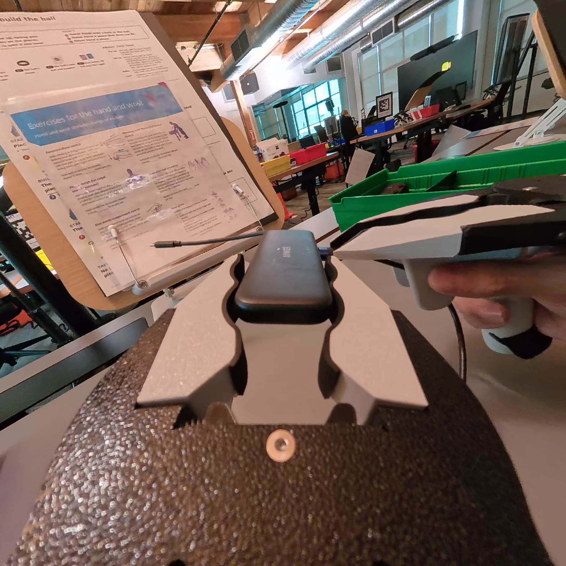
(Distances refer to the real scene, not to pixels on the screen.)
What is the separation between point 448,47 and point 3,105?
24.669 ft

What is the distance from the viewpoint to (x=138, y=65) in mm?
390

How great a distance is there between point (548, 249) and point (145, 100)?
513 mm

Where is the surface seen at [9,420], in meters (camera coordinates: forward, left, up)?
(0.325, 0.375, -0.188)

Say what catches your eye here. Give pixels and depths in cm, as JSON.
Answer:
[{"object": "dark USB hub", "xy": [284, 269], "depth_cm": 11.6}]

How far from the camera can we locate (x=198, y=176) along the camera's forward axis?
0.386 meters

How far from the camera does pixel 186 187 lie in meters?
0.375

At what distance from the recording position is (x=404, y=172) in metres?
0.529

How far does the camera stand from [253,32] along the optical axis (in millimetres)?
4186

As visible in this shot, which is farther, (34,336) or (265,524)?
(34,336)

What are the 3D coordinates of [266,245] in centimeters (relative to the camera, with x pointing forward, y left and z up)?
(14.7, 1.0, 2.3)

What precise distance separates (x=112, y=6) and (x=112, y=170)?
5659 millimetres

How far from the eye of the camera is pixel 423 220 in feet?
0.439

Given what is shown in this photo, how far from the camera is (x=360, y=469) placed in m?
0.047

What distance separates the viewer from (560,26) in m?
0.580

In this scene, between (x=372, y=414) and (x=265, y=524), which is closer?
(x=265, y=524)

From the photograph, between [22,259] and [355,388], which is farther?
[22,259]

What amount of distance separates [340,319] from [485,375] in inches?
7.65
